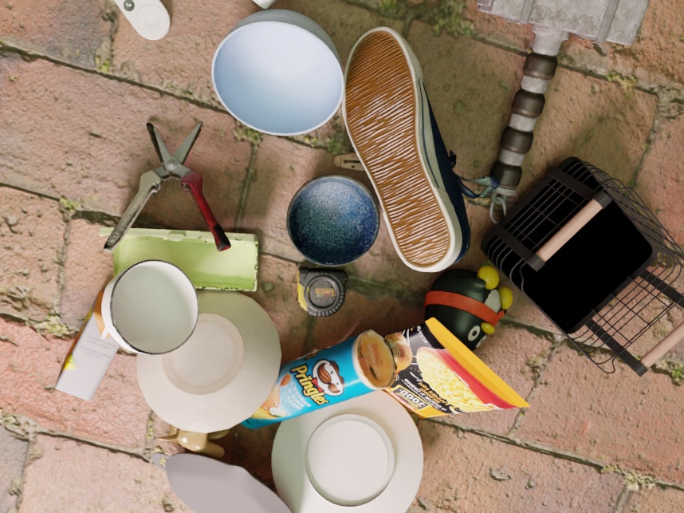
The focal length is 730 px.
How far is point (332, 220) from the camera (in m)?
0.883
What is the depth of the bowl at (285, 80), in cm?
83.8
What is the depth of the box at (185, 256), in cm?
92.1
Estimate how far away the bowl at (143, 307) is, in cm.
88.7
